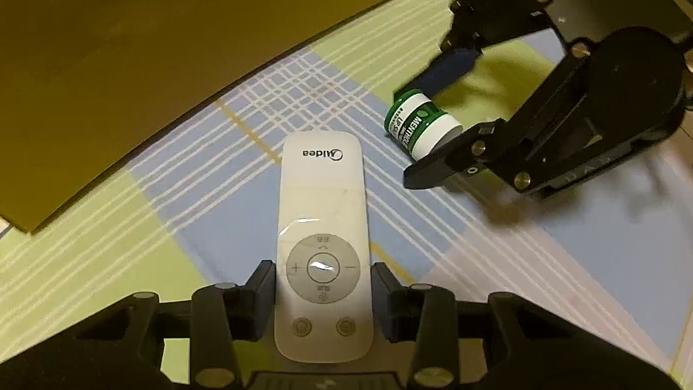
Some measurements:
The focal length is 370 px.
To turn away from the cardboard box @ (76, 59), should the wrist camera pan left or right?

Right.

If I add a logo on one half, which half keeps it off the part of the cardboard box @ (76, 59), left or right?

Right.

